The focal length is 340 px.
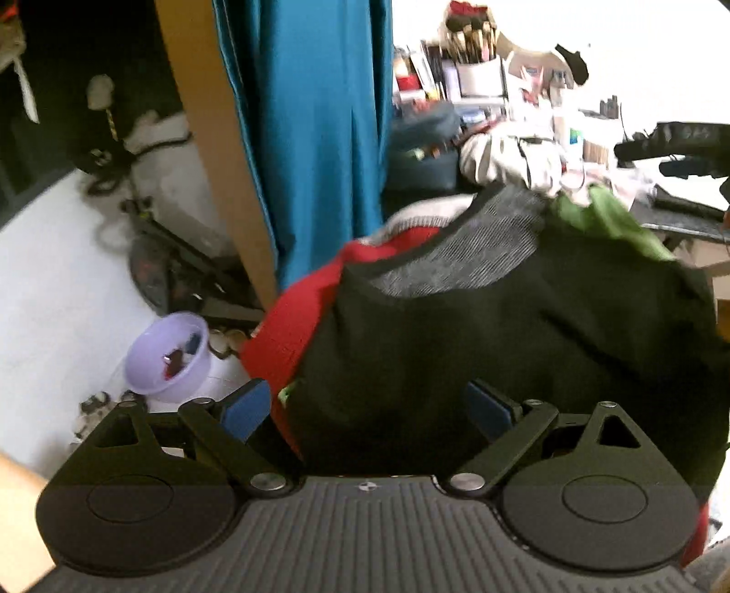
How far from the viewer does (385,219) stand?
62.6 centimetres

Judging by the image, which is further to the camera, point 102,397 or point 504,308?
point 102,397

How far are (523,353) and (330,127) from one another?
1.318 feet

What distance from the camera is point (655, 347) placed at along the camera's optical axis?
6.71 inches

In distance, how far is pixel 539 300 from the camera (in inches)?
8.24

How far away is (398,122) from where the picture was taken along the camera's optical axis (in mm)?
610

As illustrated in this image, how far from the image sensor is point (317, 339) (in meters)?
0.241

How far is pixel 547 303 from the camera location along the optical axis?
207mm

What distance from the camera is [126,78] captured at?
101.7 cm

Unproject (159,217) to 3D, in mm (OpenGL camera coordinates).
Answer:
(-880, 355, -1221)

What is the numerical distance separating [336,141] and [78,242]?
58.98 inches

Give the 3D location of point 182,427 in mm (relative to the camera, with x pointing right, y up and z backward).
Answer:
(-51, -35, -80)

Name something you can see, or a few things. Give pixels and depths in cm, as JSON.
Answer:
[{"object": "red garment", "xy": [291, 329], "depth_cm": 26.2}, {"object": "green garment", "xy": [607, 219], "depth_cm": 25.9}, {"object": "lilac bowl", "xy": [168, 361], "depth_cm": 138.0}]

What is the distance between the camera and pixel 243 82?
368 millimetres

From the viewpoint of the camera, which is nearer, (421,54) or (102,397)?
(421,54)

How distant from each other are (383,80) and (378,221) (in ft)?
0.829

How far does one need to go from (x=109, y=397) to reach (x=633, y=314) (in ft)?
6.228

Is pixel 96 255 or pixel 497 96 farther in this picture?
pixel 96 255
